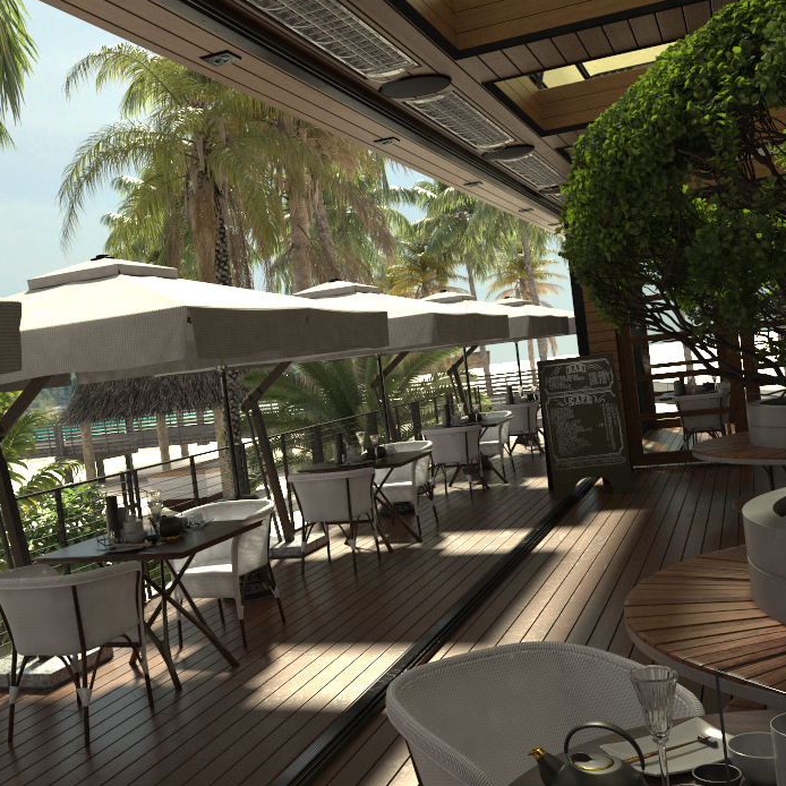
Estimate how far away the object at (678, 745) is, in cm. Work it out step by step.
Endpoints: (618, 758), (719, 729)
Actual span ≈ 19.7 cm
Apparent span = √((719 − 618)² + (758 − 729)²) = 105 px
Focal length ≈ 1000 px
Distance = focal length × actual span / apparent span = 1000 × 19.7 / 105 = 187.6 cm
